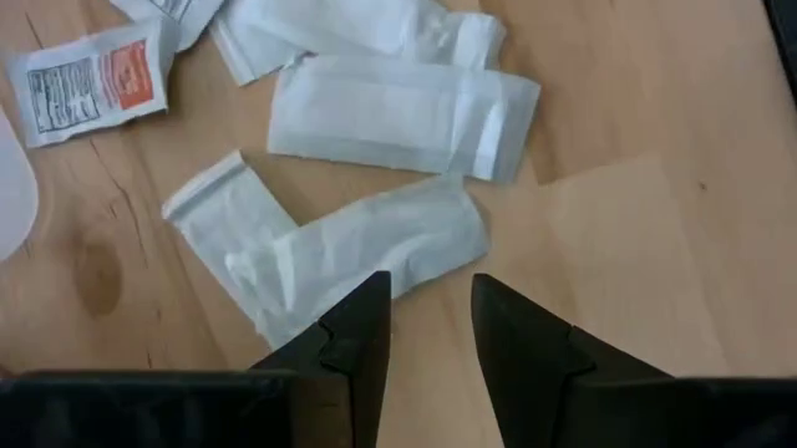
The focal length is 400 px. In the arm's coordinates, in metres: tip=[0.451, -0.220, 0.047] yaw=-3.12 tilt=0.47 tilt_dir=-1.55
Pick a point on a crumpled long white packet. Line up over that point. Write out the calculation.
Crumpled long white packet: pixel (375, 243)
Going straight down, the gripper lands at: (432, 293)
Gap right in the picture ≈ -0.019 m
Gap up in the picture ≈ 0.016 m
Picture right, in the arm's axes = (cos(yaw), sin(yaw)) = (cos(-3.12), sin(-3.12)) = (-1.000, -0.022)
Picture up, in the arm's axes = (-sin(yaw), cos(yaw)) = (0.022, -1.000)
Move = gap right × picture right + gap up × picture up = -0.019 × (-1.000, -0.022) + 0.016 × (0.022, -1.000) = (0.019, -0.016) m
Goal = tip + move = (0.451, -0.220) + (0.019, -0.016) = (0.470, -0.236) m
Distance to move = √(0.019² + (-0.016)²) = 0.025 m
Lined up to begin with (within 0.02 m)? 0.025 ≥ 0.02, so no
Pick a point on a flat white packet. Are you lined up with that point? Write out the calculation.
Flat white packet: pixel (399, 105)
Going straight down, the gripper lands at: (432, 293)
Gap right in the picture ≈ -0.011 m
Gap up in the picture ≈ 0.062 m
Picture right, in the arm's axes = (cos(yaw), sin(yaw)) = (cos(-3.12), sin(-3.12)) = (-1.000, -0.022)
Picture up, in the arm's axes = (-sin(yaw), cos(yaw)) = (0.022, -1.000)
Move = gap right × picture right + gap up × picture up = -0.011 × (-1.000, -0.022) + 0.062 × (0.022, -1.000) = (0.012, -0.062) m
Goal = tip + move = (0.451, -0.220) + (0.012, -0.062) = (0.463, -0.282) m
Distance to move = √(0.012² + (-0.062)²) = 0.063 m
Lined up (within 0.02 m)? 0.063 ≥ 0.02, so no
